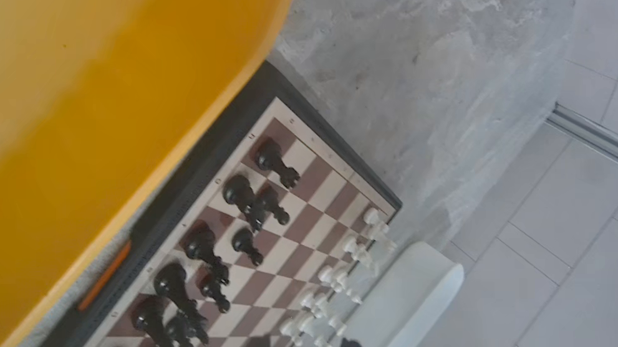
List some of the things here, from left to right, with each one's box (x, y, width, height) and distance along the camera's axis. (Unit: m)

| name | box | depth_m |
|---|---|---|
| white chess piece | [279, 312, 37, 33] | 0.429 |
| white chess piece | [317, 266, 45, 38] | 0.429 |

